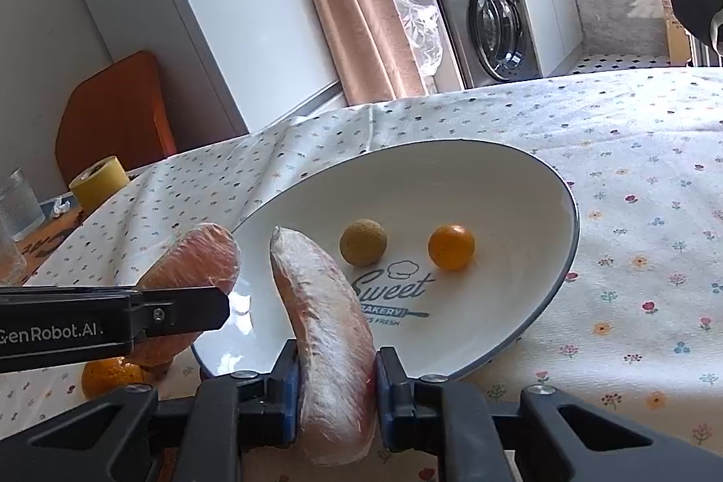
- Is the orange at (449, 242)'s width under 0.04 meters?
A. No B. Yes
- B
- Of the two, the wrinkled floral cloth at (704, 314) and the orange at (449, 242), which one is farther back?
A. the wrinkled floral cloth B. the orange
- B
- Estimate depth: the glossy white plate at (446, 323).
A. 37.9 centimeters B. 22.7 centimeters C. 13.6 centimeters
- B
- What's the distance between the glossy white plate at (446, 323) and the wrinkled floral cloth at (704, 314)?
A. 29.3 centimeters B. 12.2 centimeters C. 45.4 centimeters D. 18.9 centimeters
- B
